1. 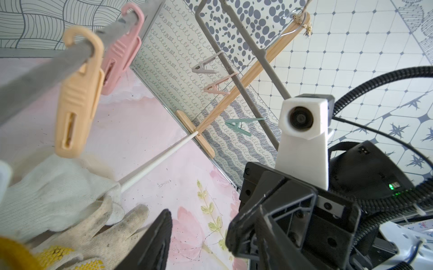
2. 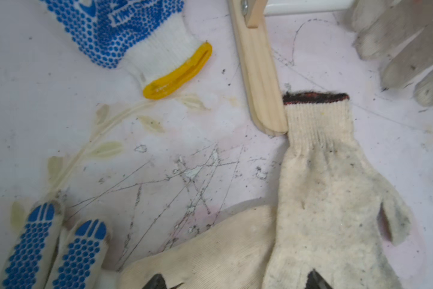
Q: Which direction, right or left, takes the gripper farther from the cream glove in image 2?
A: Left.
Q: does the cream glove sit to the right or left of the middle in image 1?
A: Left.
